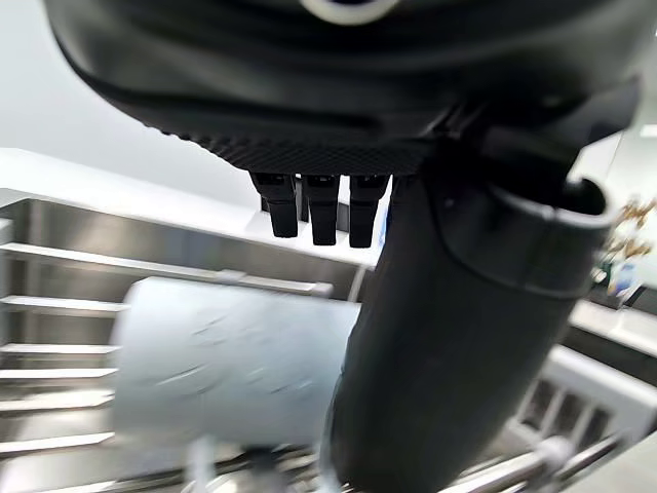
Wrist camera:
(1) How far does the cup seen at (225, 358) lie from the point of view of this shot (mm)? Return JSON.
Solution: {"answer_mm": 123}
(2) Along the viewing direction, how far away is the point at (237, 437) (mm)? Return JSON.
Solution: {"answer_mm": 121}
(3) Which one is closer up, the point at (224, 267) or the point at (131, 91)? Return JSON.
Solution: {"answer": "point at (131, 91)"}
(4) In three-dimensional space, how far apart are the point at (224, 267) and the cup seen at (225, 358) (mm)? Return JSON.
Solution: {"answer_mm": 233}
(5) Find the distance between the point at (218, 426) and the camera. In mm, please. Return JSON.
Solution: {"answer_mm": 119}
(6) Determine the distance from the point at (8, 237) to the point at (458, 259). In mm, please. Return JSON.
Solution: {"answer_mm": 301}
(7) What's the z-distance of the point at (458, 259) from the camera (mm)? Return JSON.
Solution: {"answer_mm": 50}
